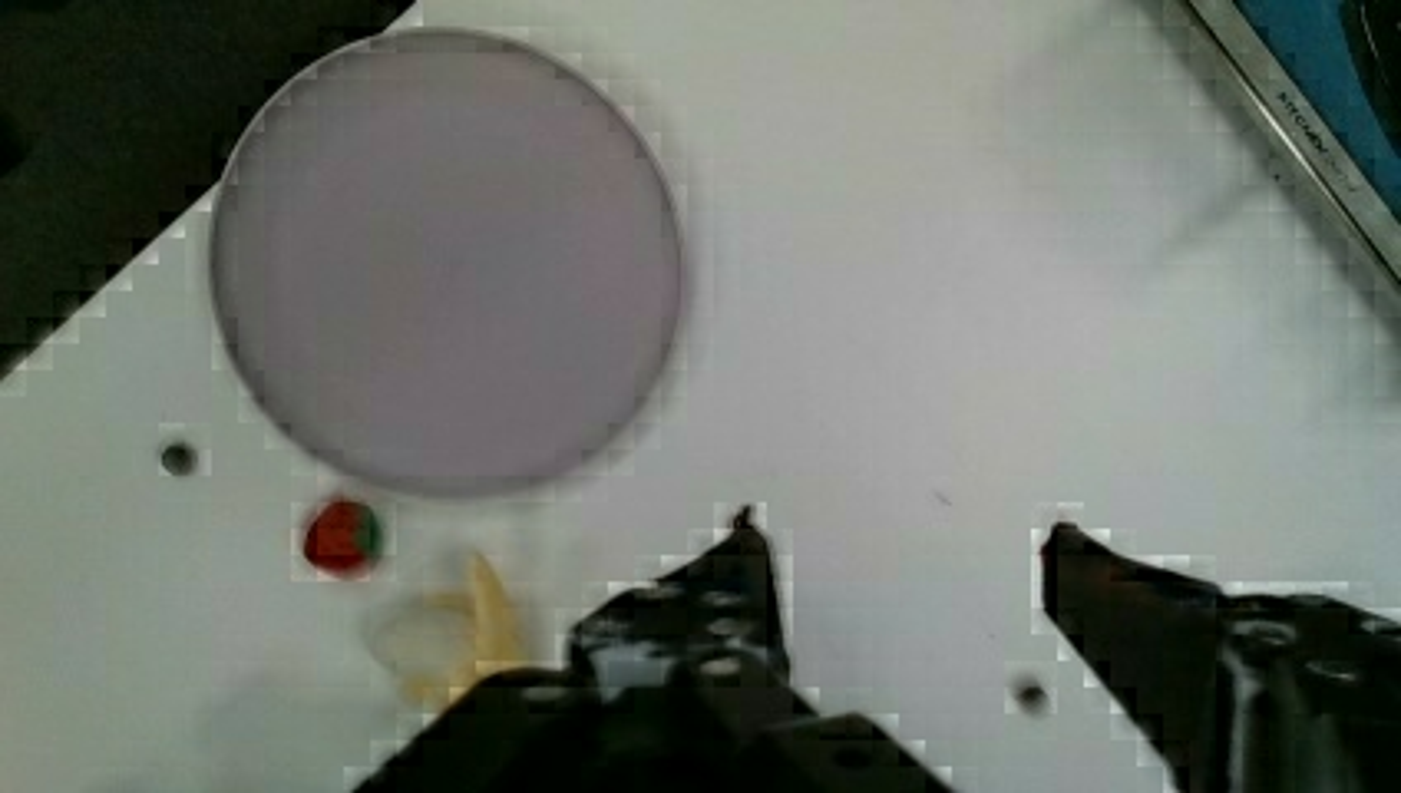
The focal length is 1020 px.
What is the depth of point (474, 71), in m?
0.509
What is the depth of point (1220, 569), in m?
0.518
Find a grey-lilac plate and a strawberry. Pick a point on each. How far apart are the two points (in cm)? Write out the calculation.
Grey-lilac plate: pixel (447, 265), depth ≈ 51.0 cm
Strawberry: pixel (345, 540), depth ≈ 52.3 cm
Offset across the image ≈ 15.0 cm
Depth offset = 52.3 - 51.0 = 1.3 cm
Distance = √(offset across the image² + depth offset²) = √(15.0² + 1.3²) = 15.1 cm
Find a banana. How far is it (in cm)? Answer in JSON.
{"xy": [497, 626], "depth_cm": 51.1}
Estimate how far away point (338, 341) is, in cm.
51.0
